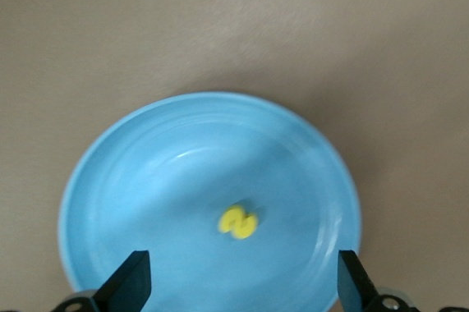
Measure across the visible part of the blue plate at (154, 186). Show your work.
Real size ≈ 19.1 cm
Edges: (61, 211), (359, 211)
Size in the image = 359 - 61 = 298 px
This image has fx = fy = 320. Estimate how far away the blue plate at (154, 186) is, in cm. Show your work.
Depth = focal length × real size / size in the image = 320 × 19.1 / 298 = 20.5 cm
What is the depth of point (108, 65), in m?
0.206
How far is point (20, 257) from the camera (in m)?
0.224
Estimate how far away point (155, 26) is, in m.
0.204
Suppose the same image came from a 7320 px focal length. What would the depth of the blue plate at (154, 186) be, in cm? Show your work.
Depth = focal length × real size / size in the image = 7320 × 19.1 / 298 = 469.2 cm
